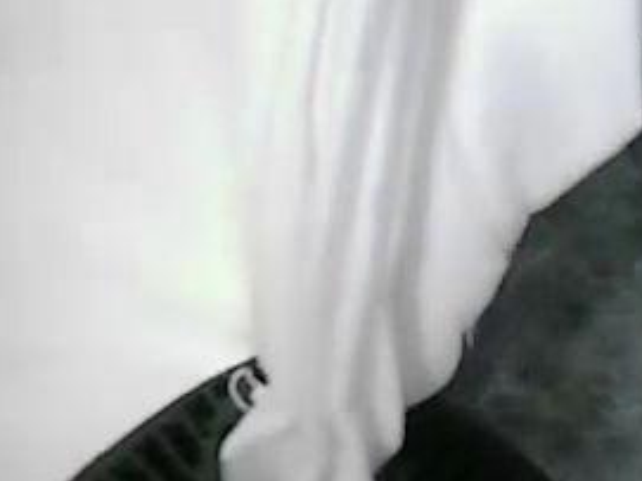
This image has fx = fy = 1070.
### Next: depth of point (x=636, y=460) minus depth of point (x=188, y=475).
That's about 4.4 cm.

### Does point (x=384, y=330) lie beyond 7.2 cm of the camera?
yes

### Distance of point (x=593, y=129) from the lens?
11.3 cm.

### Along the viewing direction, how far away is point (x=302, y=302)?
Roughly 11.6 cm.

